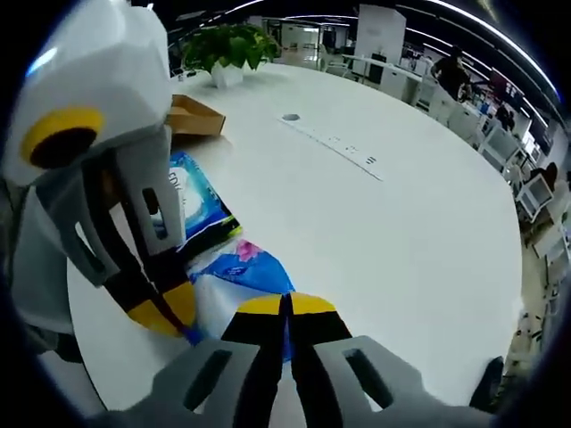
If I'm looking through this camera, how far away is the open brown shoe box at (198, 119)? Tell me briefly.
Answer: Somewhere near 27.6 centimeters.
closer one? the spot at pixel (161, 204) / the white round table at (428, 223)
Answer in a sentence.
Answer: The spot at pixel (161, 204) sits closer.
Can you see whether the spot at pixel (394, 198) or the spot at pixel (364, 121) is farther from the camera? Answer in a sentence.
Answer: The spot at pixel (364, 121) is the farther one.
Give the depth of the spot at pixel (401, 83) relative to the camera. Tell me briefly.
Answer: About 186.0 centimeters from the camera.
